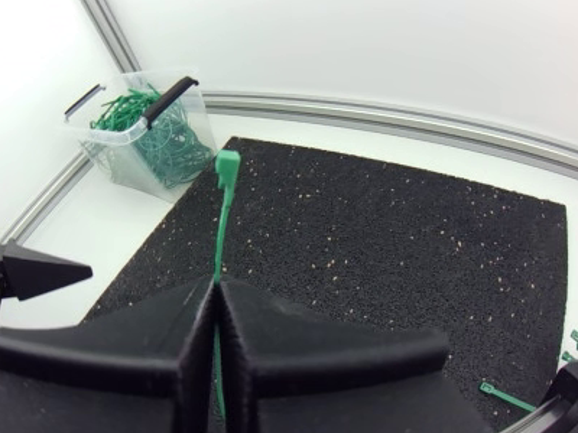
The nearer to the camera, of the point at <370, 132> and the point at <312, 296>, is the point at <312, 296>.
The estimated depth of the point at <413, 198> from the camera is 434 millimeters.
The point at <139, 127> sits 400 millimeters from the camera.
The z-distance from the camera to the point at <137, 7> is 583 millimeters.
